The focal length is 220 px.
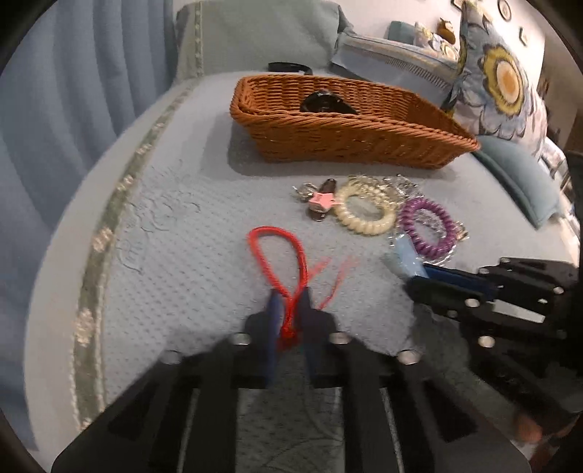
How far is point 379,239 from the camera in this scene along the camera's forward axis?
0.521 ft

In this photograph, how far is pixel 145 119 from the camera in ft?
1.21

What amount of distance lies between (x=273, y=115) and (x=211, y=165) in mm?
93

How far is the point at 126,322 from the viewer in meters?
0.11

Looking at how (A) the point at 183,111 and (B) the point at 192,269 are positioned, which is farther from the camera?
(A) the point at 183,111

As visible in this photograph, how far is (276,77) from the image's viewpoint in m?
0.26

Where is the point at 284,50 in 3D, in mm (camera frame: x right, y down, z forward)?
(-30, -886, 761)

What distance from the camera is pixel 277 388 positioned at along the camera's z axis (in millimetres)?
96

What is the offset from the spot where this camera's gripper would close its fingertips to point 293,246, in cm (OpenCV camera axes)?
(0.2, -3.1, 2.1)

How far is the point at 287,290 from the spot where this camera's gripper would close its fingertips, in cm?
0.5

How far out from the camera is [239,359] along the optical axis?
0.07 meters

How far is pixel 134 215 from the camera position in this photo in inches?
6.66

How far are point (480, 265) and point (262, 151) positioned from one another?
0.23 metres

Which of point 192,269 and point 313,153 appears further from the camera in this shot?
point 313,153

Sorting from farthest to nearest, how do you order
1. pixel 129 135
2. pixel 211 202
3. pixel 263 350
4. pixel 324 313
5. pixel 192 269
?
pixel 129 135 → pixel 211 202 → pixel 192 269 → pixel 324 313 → pixel 263 350

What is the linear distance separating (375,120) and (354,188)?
0.212 feet

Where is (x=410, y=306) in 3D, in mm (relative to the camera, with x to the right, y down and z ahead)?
(77, 42, 126)

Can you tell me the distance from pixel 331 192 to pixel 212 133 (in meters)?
0.19

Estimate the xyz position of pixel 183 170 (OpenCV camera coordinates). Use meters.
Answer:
(-0.114, -0.075, 0.210)

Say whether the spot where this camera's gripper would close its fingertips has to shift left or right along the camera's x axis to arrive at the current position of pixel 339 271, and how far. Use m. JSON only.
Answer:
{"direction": "right", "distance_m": 0.031}

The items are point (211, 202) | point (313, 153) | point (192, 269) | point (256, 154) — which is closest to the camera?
point (192, 269)

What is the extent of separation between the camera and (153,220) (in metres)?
0.17

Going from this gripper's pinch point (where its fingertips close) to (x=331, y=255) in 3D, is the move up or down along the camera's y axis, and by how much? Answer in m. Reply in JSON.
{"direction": "up", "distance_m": 0.025}

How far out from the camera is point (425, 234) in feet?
0.54

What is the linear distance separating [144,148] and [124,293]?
233mm

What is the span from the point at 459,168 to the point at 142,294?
16.19 inches

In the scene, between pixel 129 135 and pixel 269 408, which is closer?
pixel 269 408
